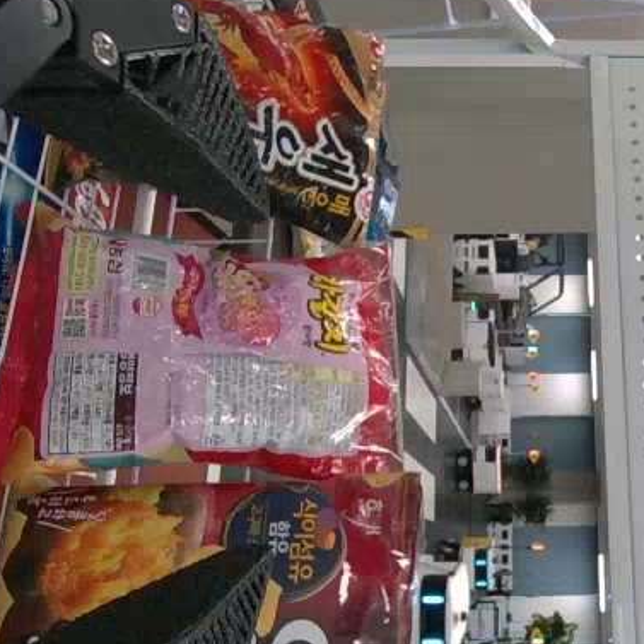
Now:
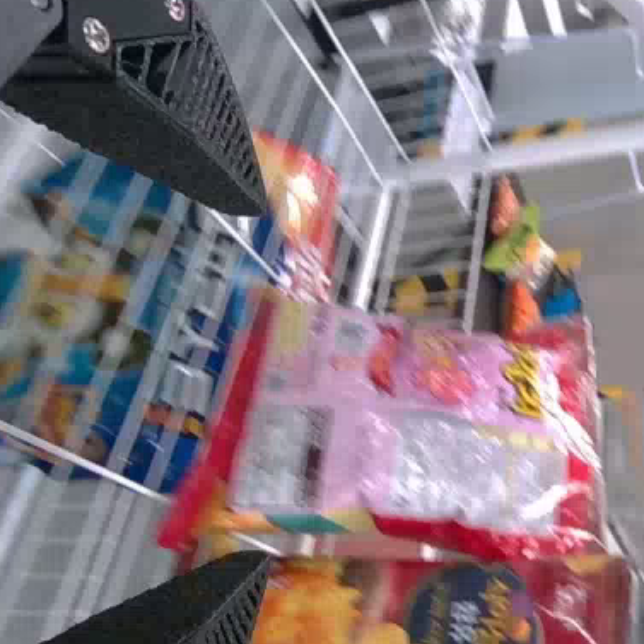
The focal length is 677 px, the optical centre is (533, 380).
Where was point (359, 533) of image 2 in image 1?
[171, 463]
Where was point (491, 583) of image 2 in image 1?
[303, 504]
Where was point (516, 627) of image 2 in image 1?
[324, 537]
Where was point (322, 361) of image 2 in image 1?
[123, 304]
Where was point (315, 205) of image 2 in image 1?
hidden
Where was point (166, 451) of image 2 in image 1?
out of view
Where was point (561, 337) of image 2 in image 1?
[365, 264]
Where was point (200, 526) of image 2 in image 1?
[8, 473]
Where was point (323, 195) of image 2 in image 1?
hidden
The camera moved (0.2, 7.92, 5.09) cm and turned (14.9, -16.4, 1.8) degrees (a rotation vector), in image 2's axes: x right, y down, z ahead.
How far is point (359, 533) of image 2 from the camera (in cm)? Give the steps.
Match in image 1: (171, 463)
Lens distortion: small
Corrected for the turn = (171, 463) rotated by (-14.9, 16.4, -1.8) degrees = (383, 642)
Shift in y = 642 - 533 = 109 px
Pixels from centre = 642 - 380 = 262 px
Depth = (focal length * move down - pixels from centre * move ahead) / shift = (677 * 7.92 - 262 * 5.09) / 109 = (5361.84 - 1333.58) / 109 = 4028.26 / 109 = 37.0 cm
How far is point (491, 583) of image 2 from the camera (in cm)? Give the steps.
Match in image 1: (303, 504)
Lens distortion: small
Corrected for the turn = (303, 504) rotated by (-14.9, 16.4, -1.8) degrees = (502, 693)
Shift in y = 693 - 583 = 110 px
Pixels from centre = 693 - 380 = 313 px
Depth = (focal length * move down - pixels from centre * move ahead) / shift = (677 * 7.92 - 313 * 5.09) / 110 = (5361.84 - 1593.17) / 110 = 3768.67 / 110 = 34.3 cm
